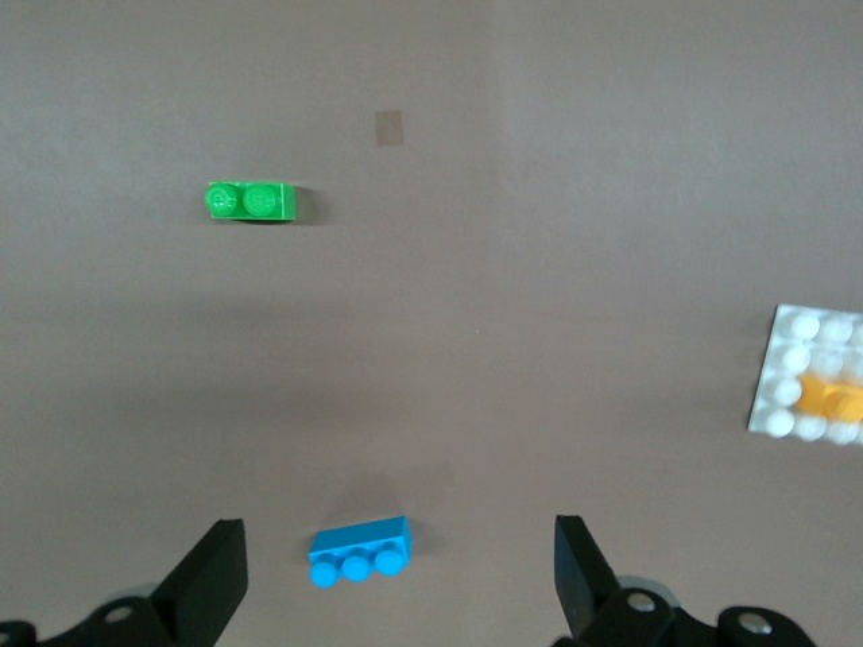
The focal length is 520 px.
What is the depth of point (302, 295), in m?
0.493
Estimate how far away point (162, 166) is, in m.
0.469
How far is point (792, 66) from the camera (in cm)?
45.1
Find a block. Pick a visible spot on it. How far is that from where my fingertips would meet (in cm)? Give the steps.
Where the fingertips would meet: pixel (402, 526), depth ≈ 16.4 cm
Block: pixel (829, 398), depth ≈ 49.6 cm
Forward = object depth − fingertip depth = 49.6 − 16.4 = 33.2 cm
Right of the fingertips ≈ 38.8 cm
Down from the fingertips ≈ 0.4 cm
Total distance = √(forward² + right² + down²) = √(33.2² + 38.8² + 0.4²) = 51.1 cm
